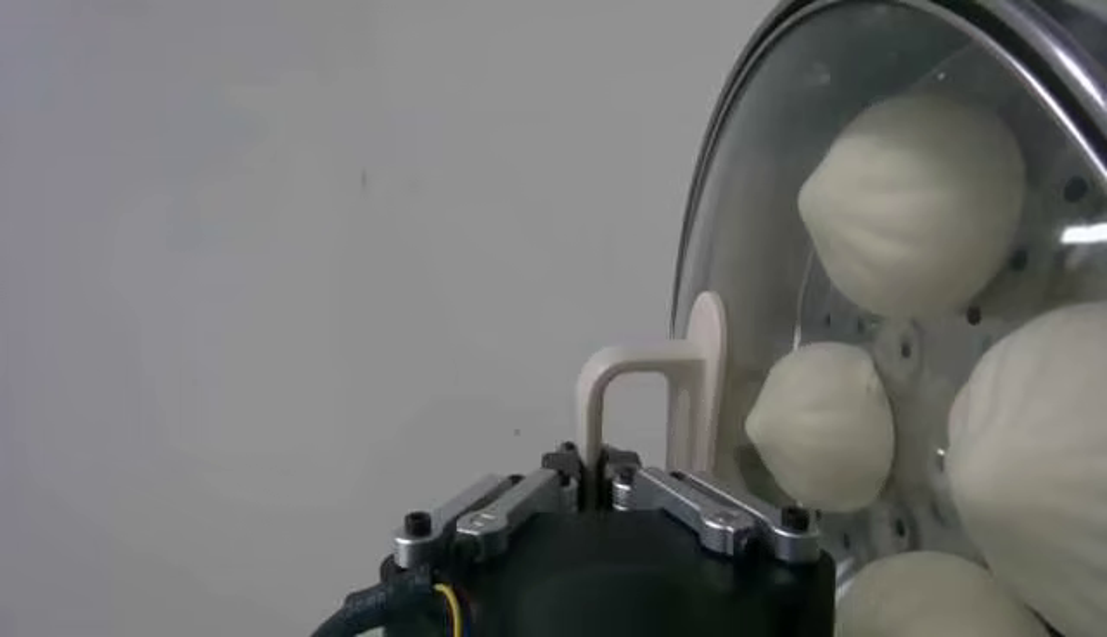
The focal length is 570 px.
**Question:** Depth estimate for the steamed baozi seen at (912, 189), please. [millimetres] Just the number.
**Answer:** 179

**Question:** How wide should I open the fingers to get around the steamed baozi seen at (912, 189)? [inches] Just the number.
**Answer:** 3

